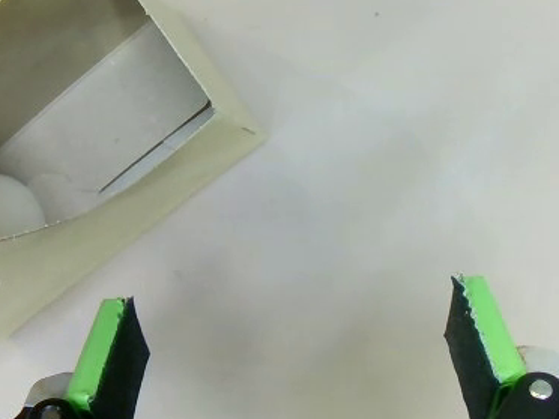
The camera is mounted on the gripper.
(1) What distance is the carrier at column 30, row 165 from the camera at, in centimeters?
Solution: ~26.1 centimeters
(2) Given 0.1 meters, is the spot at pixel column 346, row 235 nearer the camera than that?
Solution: no
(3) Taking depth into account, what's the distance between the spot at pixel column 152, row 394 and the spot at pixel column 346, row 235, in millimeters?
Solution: ~122 millimeters
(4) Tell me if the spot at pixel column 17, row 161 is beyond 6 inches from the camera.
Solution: yes
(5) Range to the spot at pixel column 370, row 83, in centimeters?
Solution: ~23.8 centimeters
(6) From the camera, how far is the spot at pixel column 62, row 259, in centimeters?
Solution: ~19.6 centimeters
